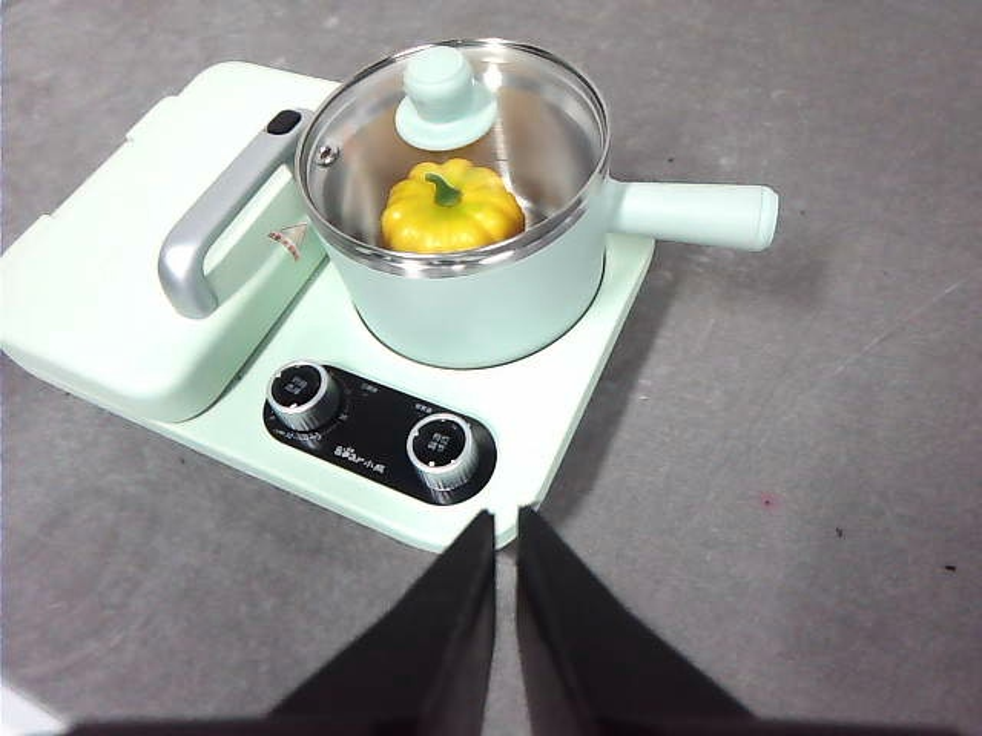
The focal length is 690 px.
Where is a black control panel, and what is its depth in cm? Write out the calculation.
Pixel: (378, 439)
Edges: (268, 392), (490, 476)
Size in the image = sqrt((490 - 268)**2 + (476 - 392)**2) = 237 px
Physical size ~ 12.4 cm
Depth = focal length * physical size / size in the image = 690 * 12.4 / 237 = 36.1 cm
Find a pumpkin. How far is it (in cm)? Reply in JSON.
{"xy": [451, 209], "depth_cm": 37.5}
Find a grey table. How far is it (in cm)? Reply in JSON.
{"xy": [798, 462], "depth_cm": 38.7}
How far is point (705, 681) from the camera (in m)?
0.07
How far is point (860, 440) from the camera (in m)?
0.39
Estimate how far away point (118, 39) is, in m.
0.71
